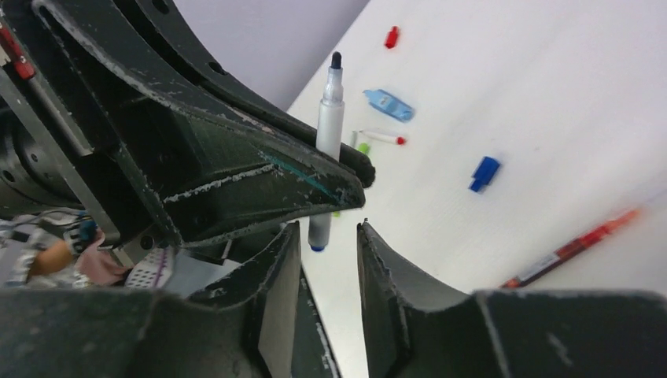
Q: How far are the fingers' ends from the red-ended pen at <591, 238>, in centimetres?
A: about 19.4 centimetres
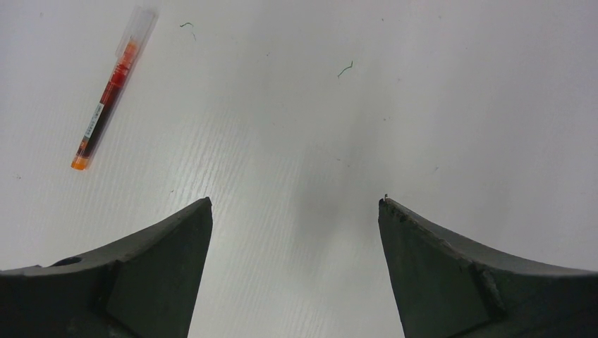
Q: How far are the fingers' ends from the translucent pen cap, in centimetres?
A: about 21.4 centimetres
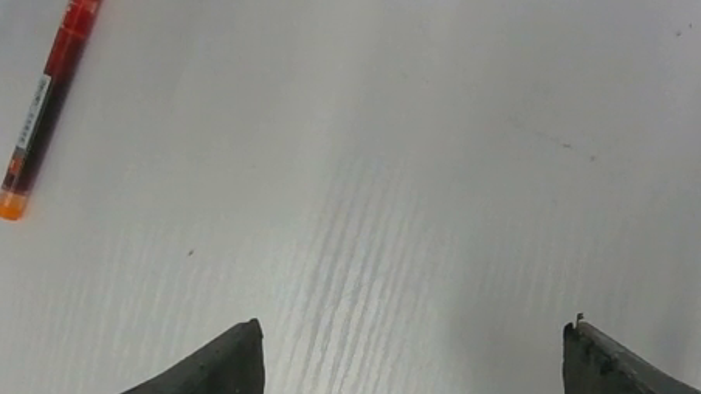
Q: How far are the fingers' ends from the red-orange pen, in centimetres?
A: about 19.5 centimetres
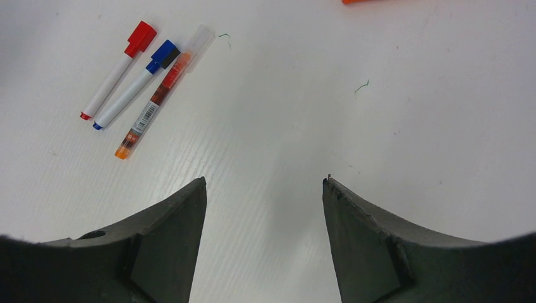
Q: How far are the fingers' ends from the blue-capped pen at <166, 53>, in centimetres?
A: about 16.5 centimetres
